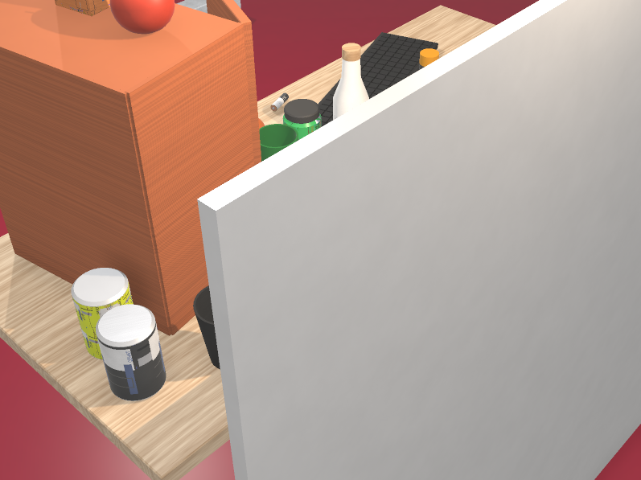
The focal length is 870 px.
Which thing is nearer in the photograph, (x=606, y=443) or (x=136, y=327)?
(x=136, y=327)

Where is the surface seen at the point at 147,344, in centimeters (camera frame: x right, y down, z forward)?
(-21.4, 12.9, 107.1)

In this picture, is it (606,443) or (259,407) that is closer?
(259,407)

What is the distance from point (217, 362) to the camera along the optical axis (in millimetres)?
1151

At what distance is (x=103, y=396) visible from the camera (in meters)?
1.129

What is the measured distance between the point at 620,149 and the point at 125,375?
71.5cm

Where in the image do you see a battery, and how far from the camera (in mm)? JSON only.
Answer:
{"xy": [279, 102], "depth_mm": 1667}

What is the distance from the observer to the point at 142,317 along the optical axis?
42.73 inches

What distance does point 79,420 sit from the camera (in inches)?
87.07

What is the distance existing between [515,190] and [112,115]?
0.467 meters

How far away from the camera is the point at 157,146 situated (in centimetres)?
103.7

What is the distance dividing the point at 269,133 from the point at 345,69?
167 mm

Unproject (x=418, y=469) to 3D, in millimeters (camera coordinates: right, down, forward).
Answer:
(129, 300, 1134)

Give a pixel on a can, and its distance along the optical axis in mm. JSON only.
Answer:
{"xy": [131, 351], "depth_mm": 1061}

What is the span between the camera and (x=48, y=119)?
3.553 feet

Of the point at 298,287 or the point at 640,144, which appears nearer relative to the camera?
the point at 298,287

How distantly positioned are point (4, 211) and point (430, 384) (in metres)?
0.692

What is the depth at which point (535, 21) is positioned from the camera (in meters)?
0.827

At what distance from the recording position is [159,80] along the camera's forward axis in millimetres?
999
